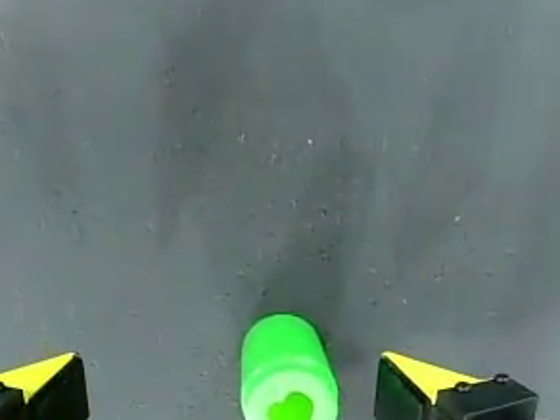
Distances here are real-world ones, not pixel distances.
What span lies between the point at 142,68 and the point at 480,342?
0.540 ft

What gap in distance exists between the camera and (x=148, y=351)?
134 millimetres

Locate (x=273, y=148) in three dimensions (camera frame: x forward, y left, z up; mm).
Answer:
(139, 2, 21)

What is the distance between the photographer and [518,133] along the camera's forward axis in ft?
0.460

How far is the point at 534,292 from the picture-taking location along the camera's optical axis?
0.136 metres

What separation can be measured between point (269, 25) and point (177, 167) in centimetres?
6.4

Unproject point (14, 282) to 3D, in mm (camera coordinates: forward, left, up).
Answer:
(135, 105, -29)

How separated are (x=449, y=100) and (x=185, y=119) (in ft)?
0.325

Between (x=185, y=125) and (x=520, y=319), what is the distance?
147 mm

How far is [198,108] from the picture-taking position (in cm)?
14.0

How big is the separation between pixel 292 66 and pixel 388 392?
0.369 ft

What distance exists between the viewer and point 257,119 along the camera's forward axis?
14.0cm

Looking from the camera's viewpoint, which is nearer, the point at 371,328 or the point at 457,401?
the point at 457,401

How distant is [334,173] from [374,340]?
0.060 meters

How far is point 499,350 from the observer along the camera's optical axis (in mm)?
134

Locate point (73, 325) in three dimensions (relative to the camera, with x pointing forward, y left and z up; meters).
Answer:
(0.134, 0.077, -0.043)

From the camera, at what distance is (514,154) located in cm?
14.0

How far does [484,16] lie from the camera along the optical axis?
0.474ft

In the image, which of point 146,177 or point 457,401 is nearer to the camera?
point 457,401

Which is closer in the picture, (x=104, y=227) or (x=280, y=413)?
(x=280, y=413)

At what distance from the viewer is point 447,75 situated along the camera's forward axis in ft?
0.466
